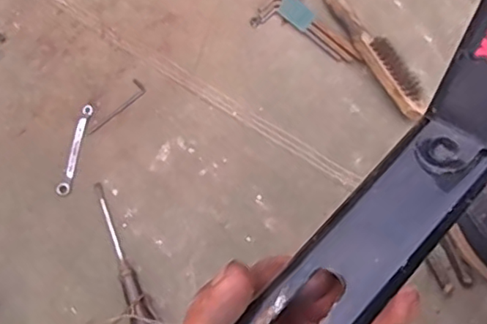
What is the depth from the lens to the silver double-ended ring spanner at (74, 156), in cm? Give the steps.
Edges: (90, 104), (61, 196)
Real size across the line of sight ≈ 13.8 cm
Size in the image = √((90 - 61)² + (196 - 104)²) = 96 px
Focal length ≈ 590 px
Distance = focal length × real size / size in the image = 590 × 13.8 / 96 = 84.8 cm
